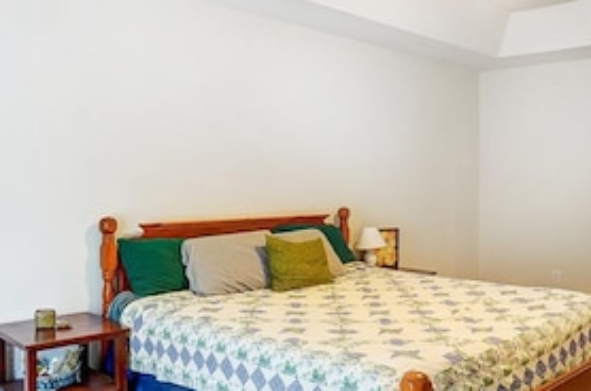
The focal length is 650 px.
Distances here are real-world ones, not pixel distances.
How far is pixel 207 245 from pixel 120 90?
1.06m

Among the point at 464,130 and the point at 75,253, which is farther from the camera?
the point at 464,130

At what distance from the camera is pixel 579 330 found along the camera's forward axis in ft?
10.2

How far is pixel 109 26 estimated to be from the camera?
3850mm

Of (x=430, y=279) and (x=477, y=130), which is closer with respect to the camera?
(x=430, y=279)

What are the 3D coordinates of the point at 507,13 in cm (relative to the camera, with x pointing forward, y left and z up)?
(569, -192, 165)

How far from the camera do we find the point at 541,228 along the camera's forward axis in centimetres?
621

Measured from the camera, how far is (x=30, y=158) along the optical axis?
3.57m

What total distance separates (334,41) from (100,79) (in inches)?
79.1

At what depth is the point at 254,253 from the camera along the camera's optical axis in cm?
396

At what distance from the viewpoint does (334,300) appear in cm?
358

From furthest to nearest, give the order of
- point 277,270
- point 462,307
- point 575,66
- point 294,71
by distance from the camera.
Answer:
point 575,66
point 294,71
point 277,270
point 462,307

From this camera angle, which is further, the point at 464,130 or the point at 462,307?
the point at 464,130

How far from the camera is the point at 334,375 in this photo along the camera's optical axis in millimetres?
2354

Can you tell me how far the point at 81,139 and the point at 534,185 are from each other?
14.3 ft

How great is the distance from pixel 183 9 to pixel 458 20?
7.79 ft

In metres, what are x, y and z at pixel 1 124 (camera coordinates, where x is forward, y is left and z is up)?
(3.46, 1.52, 0.37)

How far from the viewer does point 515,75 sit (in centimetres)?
634

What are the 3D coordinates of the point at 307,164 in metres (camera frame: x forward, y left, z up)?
(4.96, -0.10, 0.24)

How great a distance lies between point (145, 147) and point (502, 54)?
3.53 m

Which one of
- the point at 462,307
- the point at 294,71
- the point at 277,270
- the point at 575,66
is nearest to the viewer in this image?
the point at 462,307

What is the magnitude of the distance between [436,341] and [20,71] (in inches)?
100

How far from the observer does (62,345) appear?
3.19 metres
